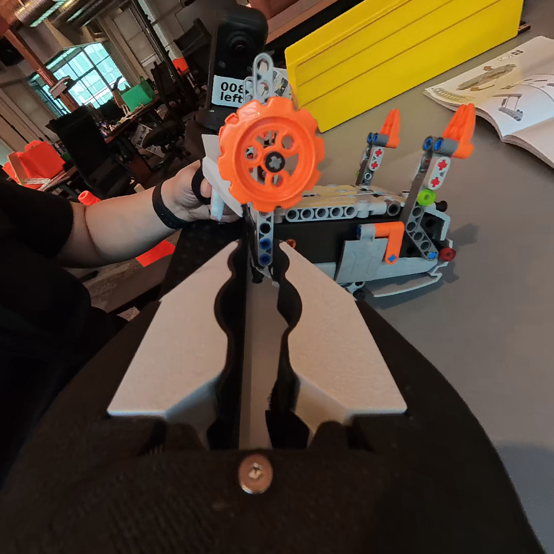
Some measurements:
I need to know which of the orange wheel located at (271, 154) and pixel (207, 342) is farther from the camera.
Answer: the orange wheel located at (271, 154)
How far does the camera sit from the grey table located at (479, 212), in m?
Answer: 0.222 m
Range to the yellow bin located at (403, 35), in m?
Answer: 0.371 m
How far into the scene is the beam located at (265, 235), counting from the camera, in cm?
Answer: 13.5 cm
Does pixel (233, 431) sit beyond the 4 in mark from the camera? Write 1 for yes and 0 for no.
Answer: 1
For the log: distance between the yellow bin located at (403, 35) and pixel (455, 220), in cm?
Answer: 30.1 cm
